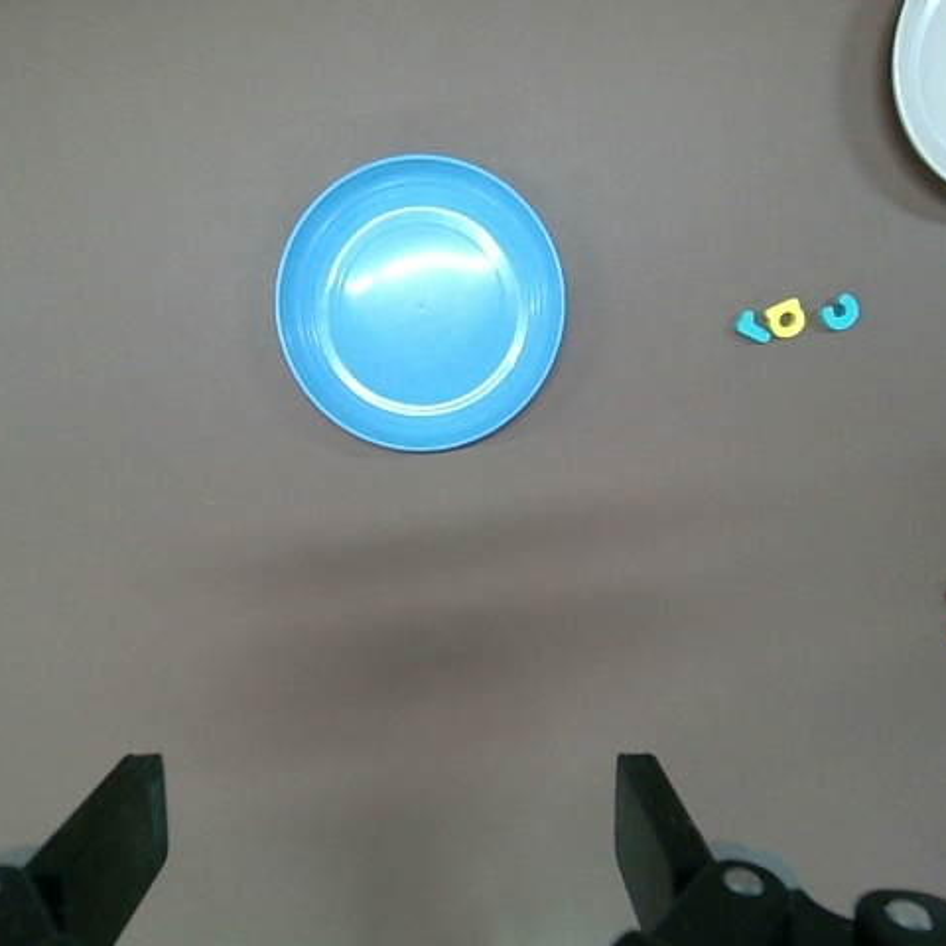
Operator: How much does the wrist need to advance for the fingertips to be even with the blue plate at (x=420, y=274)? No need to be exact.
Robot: About 0.39 m.
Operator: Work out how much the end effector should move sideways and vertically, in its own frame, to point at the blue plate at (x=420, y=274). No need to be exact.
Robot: 0.01 m left, 0.17 m up.
